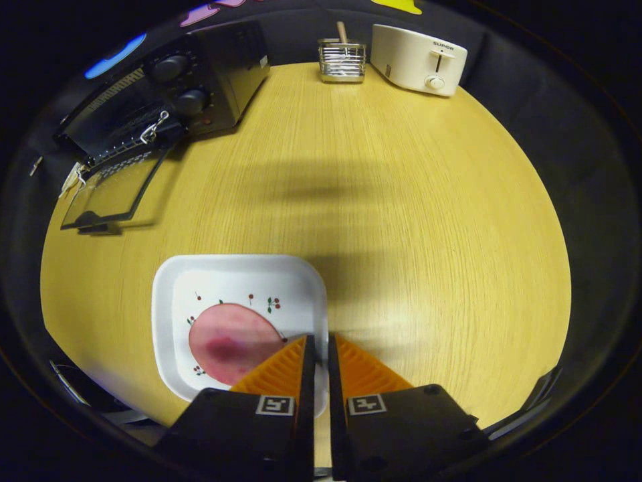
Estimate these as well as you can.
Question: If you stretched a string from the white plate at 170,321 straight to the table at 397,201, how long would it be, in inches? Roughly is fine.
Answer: 9

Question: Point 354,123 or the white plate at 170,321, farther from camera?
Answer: point 354,123

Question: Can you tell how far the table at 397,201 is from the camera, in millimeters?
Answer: 182

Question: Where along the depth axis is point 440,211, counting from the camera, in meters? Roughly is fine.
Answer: 0.18

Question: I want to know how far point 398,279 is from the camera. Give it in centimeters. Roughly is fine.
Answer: 15

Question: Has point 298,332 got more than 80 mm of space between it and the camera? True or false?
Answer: True.

